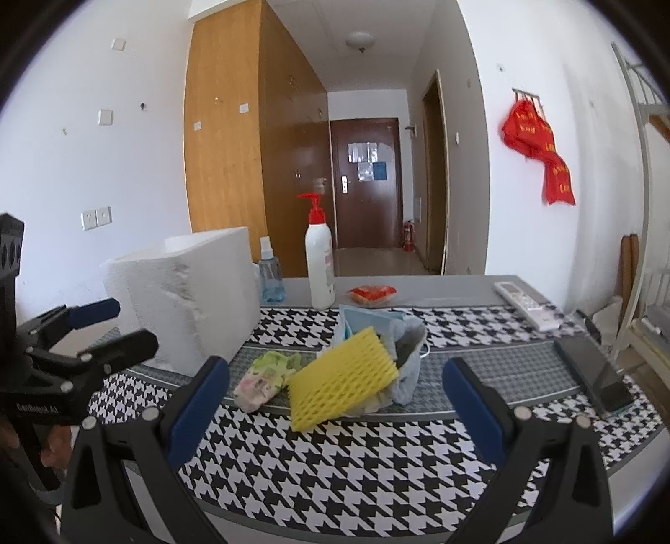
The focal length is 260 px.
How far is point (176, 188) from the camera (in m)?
1.342
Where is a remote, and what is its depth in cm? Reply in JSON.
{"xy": [543, 320], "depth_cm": 30.8}
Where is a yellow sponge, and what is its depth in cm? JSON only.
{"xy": [359, 367], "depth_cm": 22.2}
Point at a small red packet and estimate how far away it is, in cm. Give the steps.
Pixel: (366, 295)
Endpoints: (349, 296), (394, 296)
Apparent size = 394 - 349 = 45 px
Real size ≈ 8.2 cm
Depth = focal length * real size / apparent size = 260 * 8.2 / 45 = 47.4 cm
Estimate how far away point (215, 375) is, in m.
0.091
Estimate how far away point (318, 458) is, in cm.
18.3
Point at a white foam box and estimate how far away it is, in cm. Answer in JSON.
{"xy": [189, 289], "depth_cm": 23.9}
